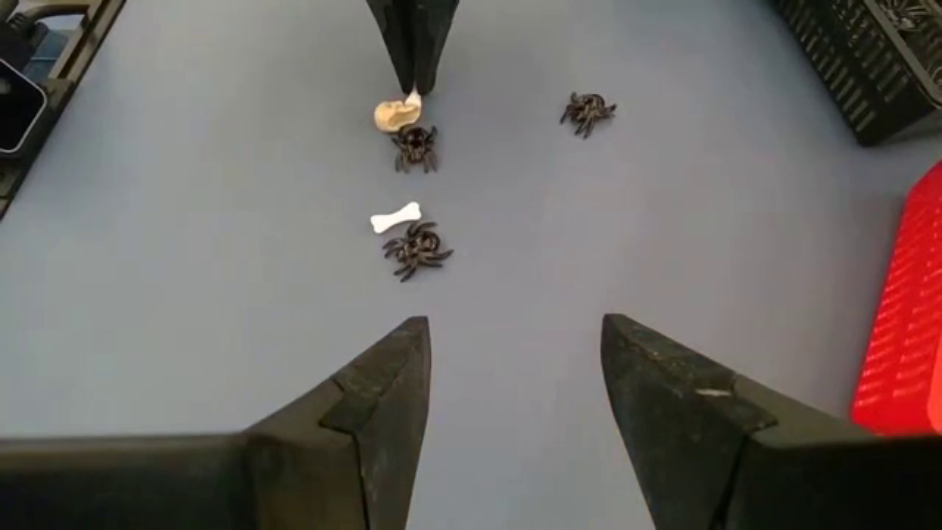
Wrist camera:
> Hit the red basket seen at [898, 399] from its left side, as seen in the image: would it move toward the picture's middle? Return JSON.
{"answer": "no"}
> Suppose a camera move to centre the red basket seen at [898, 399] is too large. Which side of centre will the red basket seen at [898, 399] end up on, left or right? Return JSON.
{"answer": "left"}
